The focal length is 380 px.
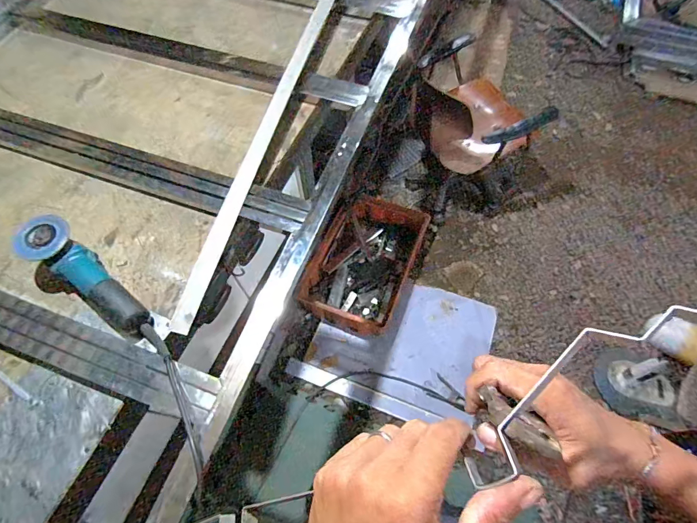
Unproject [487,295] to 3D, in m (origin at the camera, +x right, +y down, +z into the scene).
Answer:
(0.581, 0.141, 1.575)

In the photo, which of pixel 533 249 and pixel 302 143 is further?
pixel 533 249

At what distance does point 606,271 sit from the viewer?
1.593 m

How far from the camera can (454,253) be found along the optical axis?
1658 millimetres

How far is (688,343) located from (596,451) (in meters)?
1.123

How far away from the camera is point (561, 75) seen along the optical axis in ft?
6.991

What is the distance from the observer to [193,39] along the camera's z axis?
1.118 m

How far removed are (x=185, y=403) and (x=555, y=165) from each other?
187.8cm

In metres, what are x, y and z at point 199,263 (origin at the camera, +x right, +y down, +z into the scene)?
(-0.298, 0.004, 0.751)

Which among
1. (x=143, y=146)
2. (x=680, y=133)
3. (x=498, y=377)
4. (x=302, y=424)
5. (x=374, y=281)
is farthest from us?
(x=680, y=133)

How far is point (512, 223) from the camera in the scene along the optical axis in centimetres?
170.8

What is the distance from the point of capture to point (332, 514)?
21.2 centimetres

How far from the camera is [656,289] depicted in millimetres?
1553

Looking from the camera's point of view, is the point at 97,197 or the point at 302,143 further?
the point at 302,143

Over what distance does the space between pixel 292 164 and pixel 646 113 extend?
204.7 cm

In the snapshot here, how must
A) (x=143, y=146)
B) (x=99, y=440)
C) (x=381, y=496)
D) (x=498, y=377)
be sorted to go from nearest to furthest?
(x=381, y=496) < (x=498, y=377) < (x=99, y=440) < (x=143, y=146)

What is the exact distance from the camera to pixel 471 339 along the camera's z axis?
147.4 centimetres

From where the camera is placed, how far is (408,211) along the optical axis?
1.662 metres

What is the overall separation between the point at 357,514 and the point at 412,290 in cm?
137.8

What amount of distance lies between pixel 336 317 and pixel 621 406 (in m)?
1.054

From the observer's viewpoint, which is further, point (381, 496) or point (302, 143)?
point (302, 143)

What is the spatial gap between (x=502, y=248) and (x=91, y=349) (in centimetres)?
152.5

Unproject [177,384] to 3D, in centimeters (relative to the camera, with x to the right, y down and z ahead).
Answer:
(-28.8, 20.7, 63.3)
